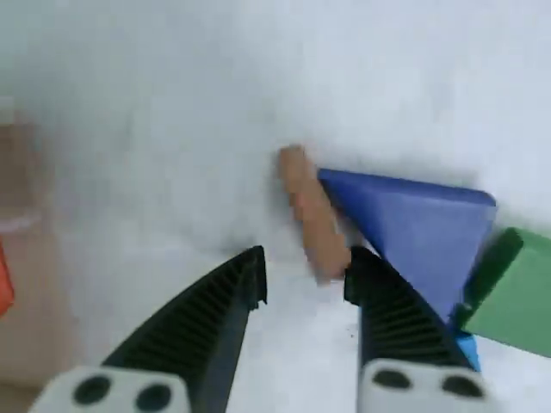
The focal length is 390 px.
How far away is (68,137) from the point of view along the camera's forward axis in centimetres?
10.8

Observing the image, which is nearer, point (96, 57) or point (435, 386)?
point (435, 386)

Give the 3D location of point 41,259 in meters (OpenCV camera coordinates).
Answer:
(-0.077, 0.017, 0.124)

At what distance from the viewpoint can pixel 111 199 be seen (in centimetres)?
11.6

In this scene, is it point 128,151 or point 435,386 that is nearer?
point 435,386

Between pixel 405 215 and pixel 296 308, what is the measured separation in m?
0.051

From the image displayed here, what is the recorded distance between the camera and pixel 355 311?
0.132 metres

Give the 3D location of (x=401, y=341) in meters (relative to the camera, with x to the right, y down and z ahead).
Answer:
(0.026, 0.030, 0.087)

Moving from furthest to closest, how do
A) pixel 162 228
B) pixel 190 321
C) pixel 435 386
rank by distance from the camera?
pixel 162 228 > pixel 190 321 > pixel 435 386

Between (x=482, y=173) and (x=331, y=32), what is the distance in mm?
57

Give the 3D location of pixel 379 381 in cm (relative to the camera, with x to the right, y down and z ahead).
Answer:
(1.8, 3.3, 7.4)

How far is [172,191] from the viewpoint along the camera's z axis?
114mm

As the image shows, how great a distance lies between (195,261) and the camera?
0.410 feet

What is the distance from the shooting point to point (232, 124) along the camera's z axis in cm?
10.5

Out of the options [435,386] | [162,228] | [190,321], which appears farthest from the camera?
[162,228]

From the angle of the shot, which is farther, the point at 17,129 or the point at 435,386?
the point at 17,129

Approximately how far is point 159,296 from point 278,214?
52mm

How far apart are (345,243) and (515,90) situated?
0.059 metres

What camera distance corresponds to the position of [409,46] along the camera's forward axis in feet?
0.313

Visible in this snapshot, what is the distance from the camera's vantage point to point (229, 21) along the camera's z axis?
3.71 inches

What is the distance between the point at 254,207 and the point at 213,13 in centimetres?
5.2

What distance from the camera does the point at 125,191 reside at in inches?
4.51
